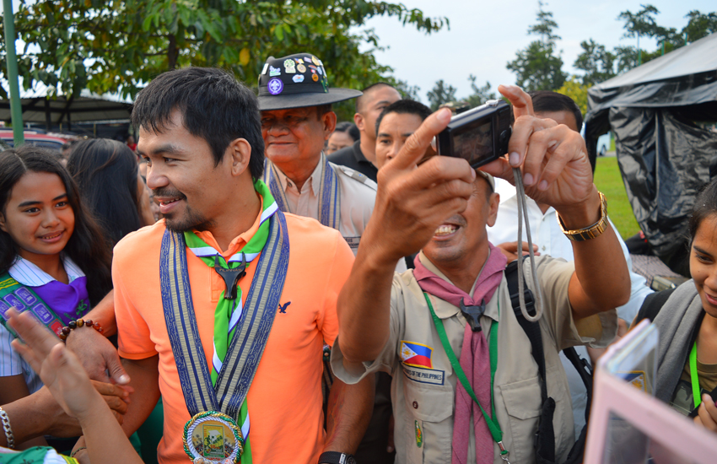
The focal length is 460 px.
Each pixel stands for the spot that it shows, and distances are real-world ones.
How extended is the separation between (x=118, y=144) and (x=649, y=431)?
3649mm

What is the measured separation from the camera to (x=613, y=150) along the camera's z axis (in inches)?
2242

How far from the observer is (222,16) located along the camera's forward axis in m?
5.33

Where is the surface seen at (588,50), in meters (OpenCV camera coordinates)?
(39.35, -31.12, 79.44)

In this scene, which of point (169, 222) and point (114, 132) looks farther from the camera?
point (114, 132)

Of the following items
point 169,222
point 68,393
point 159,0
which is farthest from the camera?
point 159,0

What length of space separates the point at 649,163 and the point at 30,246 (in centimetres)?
960

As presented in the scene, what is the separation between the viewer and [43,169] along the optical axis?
8.09 feet

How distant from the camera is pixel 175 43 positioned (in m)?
5.48

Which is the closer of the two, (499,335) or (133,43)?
(499,335)

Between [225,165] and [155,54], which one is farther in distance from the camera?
[155,54]

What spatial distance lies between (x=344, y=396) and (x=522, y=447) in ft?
2.56

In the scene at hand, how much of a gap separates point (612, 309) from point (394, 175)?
1223 millimetres

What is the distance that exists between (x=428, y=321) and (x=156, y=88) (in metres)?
1.53

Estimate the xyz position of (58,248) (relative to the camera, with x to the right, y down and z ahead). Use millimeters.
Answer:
(-1577, 86, 2439)

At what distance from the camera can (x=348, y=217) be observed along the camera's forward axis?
3.23 meters

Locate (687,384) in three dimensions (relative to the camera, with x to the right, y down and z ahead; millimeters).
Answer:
(1442, 667, 2031)

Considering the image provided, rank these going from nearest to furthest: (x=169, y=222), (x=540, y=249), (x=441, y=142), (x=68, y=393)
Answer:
(x=441, y=142), (x=68, y=393), (x=169, y=222), (x=540, y=249)

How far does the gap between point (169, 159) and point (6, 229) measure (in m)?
1.18

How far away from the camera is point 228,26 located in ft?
16.8

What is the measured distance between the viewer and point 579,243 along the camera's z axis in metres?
1.65

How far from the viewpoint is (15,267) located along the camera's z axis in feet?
7.50

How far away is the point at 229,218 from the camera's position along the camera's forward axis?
2.02 meters
